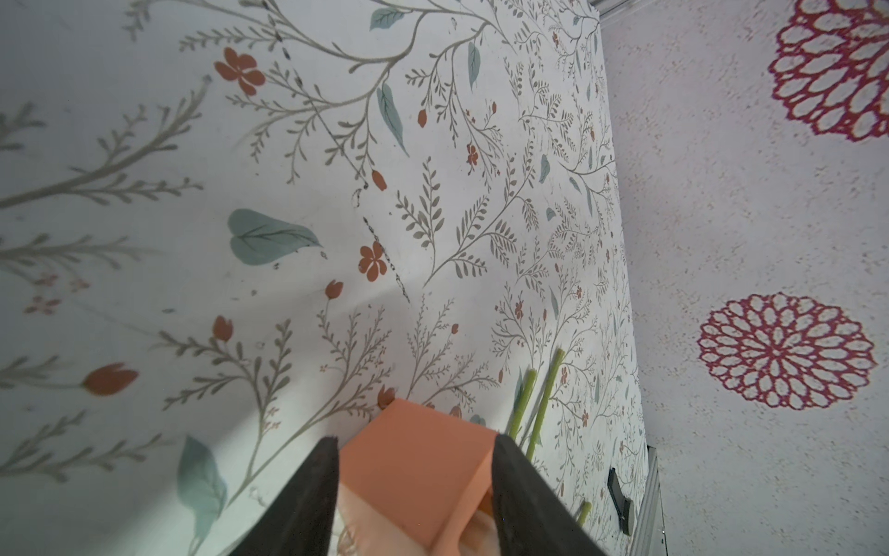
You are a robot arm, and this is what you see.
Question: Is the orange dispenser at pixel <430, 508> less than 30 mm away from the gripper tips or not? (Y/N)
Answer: Y.

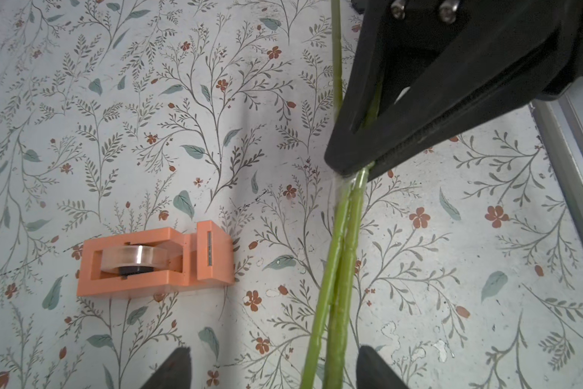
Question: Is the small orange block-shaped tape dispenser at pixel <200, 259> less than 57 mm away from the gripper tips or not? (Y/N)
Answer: N.

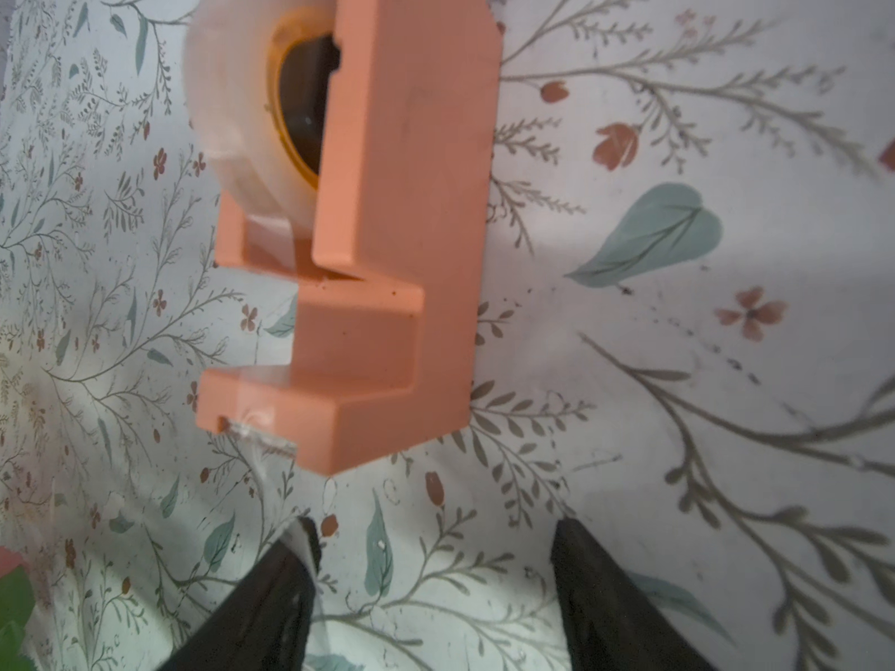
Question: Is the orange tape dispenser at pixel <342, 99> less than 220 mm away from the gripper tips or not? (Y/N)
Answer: Y.

